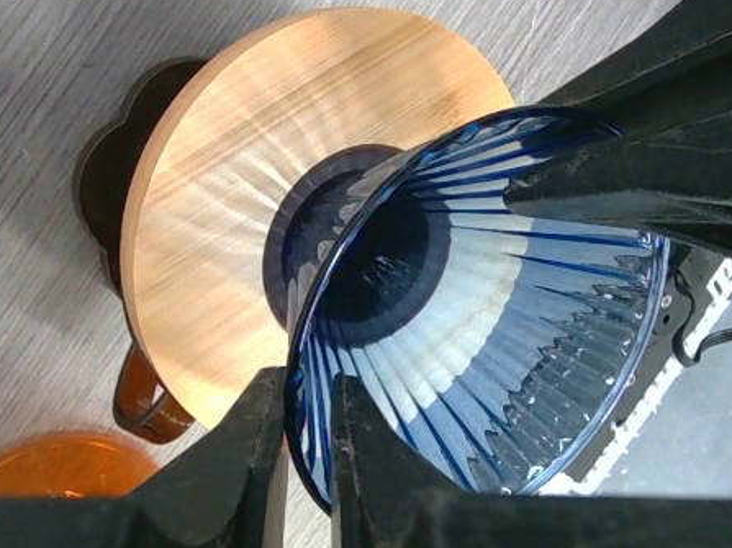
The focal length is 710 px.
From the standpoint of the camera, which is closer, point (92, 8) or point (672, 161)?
point (672, 161)

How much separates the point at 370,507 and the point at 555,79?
0.973 ft

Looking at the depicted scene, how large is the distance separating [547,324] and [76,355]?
0.545 ft

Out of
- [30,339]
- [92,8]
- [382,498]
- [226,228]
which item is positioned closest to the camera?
[382,498]

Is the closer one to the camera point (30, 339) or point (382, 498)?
point (382, 498)

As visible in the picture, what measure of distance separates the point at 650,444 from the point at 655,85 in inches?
16.52

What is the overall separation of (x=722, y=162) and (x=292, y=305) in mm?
97

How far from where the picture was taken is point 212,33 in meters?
0.240

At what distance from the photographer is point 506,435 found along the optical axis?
181 mm

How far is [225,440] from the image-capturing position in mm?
98

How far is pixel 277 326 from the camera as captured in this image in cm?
18.0

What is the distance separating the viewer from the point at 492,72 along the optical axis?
190mm

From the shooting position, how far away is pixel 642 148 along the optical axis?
11.9 centimetres

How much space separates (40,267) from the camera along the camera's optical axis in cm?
23.3

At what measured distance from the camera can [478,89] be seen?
189 mm

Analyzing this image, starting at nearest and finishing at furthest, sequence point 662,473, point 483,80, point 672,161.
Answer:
1. point 672,161
2. point 483,80
3. point 662,473

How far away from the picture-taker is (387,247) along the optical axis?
0.201 meters

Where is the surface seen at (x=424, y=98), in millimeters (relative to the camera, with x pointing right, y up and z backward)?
(14, 44, -181)

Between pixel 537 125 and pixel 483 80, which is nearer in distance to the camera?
pixel 537 125

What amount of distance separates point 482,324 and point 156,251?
9.1 centimetres

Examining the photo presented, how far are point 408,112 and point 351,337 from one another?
6.1cm

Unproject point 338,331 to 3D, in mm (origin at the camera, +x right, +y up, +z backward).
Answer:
(-8, -15, -189)

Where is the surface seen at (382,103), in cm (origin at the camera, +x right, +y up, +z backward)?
(0.4, 4.1, -17.4)
